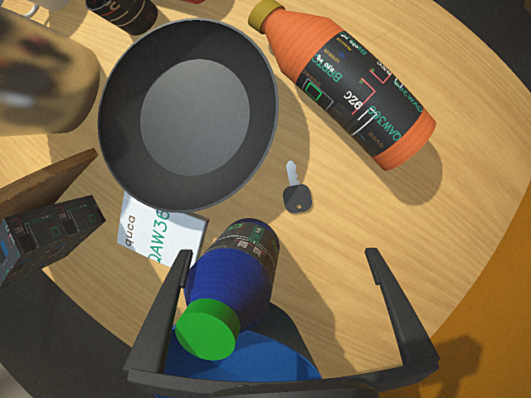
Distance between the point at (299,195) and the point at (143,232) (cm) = 15
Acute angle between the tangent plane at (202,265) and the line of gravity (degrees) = 27
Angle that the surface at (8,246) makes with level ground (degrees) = 0
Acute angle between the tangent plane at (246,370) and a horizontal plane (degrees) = 0
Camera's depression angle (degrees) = 79
